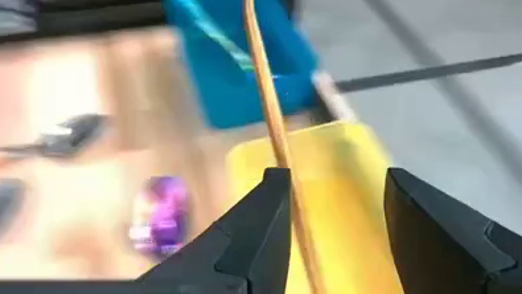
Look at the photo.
For the fingers to line up with the blue bin at pixel (238, 54), the hand should shift 9.3 centimetres to the left.
The approach-axis offset between the TCP and the blue bin at pixel (238, 54) is 41.8 centimetres.
